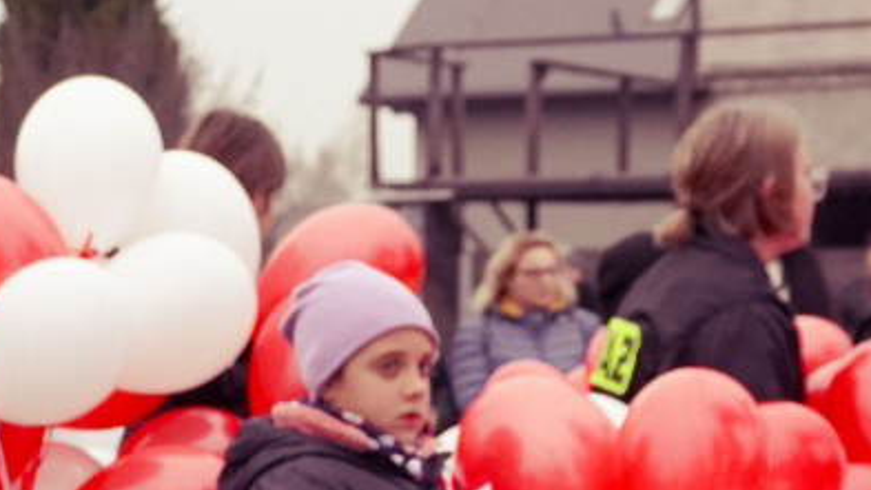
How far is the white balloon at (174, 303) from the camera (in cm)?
459.4
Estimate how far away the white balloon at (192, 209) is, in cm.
490.6
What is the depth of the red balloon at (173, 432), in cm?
476.2
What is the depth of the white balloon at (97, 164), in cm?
466.4
